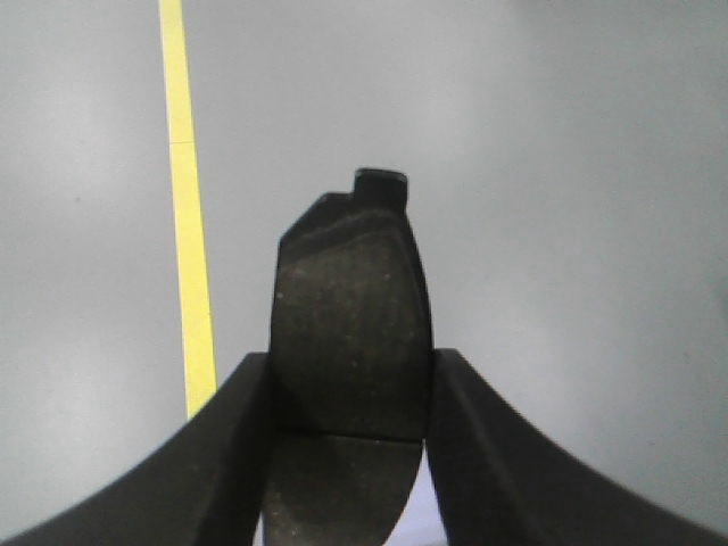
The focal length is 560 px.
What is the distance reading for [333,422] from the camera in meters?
0.119

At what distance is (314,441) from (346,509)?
0.017 meters

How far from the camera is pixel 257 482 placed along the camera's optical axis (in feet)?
0.315

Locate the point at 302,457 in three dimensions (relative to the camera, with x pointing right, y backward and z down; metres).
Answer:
(-0.010, -0.120, 0.044)

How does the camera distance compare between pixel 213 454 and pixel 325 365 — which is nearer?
pixel 213 454

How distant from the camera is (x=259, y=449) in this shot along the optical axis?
97mm

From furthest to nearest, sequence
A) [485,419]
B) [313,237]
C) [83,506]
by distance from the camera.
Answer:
[313,237], [485,419], [83,506]

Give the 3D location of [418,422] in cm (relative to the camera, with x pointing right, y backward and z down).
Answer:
(1.4, -11.8, 3.7)

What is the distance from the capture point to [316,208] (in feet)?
0.397

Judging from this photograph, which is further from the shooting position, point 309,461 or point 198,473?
point 309,461

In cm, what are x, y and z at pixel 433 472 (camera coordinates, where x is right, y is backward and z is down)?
(1.6, -11.1, 4.4)

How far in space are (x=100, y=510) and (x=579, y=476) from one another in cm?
5.9

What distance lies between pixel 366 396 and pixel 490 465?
0.045 metres

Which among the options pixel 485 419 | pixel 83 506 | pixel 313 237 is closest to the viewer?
pixel 83 506

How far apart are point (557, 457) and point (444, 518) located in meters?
0.042

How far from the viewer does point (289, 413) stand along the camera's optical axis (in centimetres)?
11.8

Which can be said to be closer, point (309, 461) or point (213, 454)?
point (213, 454)

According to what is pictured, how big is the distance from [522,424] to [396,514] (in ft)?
0.162

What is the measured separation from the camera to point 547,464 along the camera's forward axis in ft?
0.246

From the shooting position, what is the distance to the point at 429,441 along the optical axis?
0.385 ft

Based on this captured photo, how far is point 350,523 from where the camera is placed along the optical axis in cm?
12.2

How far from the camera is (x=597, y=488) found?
0.069 metres

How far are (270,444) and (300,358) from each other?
0.018 meters
